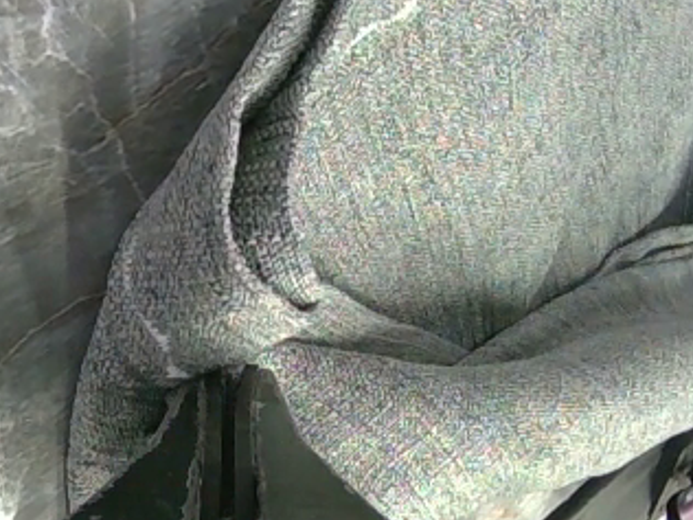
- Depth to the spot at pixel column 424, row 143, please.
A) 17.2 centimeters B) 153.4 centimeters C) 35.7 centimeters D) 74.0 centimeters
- A
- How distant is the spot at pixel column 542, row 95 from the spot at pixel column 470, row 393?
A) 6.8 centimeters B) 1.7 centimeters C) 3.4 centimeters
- A
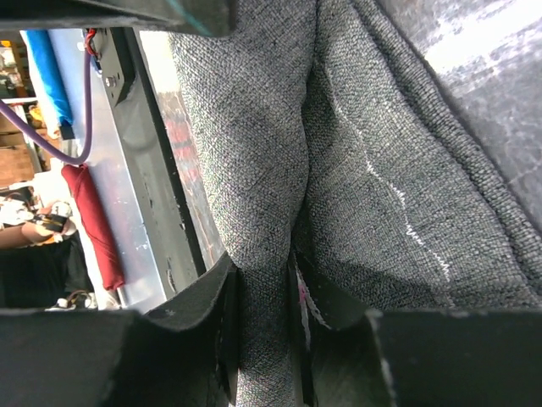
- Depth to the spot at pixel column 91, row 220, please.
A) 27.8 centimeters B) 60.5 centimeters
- B
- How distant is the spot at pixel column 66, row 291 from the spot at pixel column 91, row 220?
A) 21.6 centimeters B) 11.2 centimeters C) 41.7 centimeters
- C
